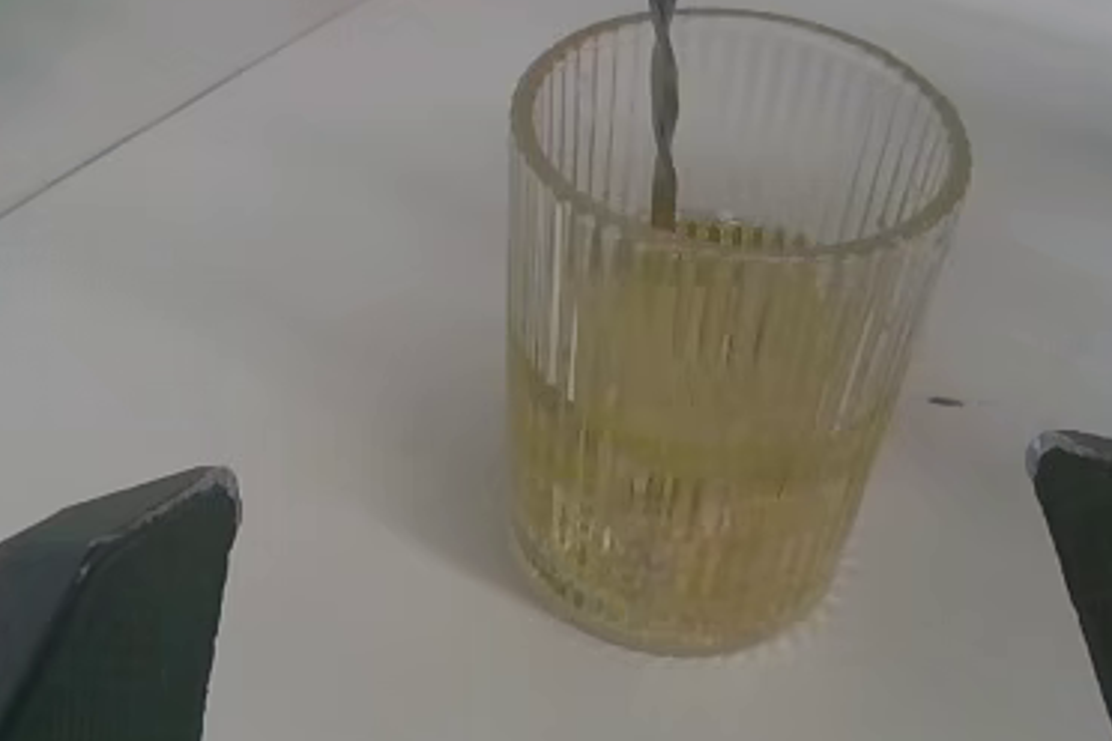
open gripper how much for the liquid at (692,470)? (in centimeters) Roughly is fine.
About 6 cm.
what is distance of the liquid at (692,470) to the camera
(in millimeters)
Estimated at 182 mm.
